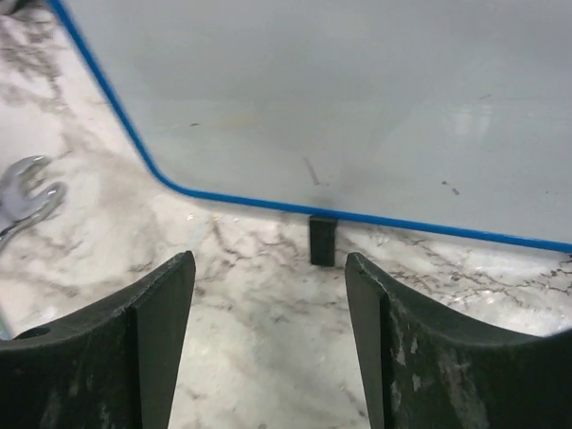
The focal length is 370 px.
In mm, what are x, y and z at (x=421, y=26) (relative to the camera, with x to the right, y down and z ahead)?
(37, -52, 101)

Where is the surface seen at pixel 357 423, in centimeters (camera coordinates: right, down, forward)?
(3.5, 10.2, 18.0)

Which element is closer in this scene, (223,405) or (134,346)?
(134,346)

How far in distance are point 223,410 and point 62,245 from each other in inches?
5.61

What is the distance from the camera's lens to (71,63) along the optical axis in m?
0.26

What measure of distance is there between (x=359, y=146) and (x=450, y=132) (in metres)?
0.03

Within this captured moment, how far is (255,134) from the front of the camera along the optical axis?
0.15 metres

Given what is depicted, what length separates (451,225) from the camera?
0.17 m

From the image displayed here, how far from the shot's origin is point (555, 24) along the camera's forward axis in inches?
3.65

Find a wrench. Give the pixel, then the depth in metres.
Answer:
[15, 206], 0.237 metres

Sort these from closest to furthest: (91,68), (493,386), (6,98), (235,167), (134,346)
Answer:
(493,386) < (134,346) < (91,68) < (235,167) < (6,98)

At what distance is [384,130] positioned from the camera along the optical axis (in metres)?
0.13

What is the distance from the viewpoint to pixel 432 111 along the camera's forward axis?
0.12m

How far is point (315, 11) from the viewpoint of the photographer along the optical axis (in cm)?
10.5

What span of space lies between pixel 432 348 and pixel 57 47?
1.045 ft

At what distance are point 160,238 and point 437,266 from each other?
15.6 centimetres

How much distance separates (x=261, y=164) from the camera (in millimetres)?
167

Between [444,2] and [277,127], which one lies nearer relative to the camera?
[444,2]
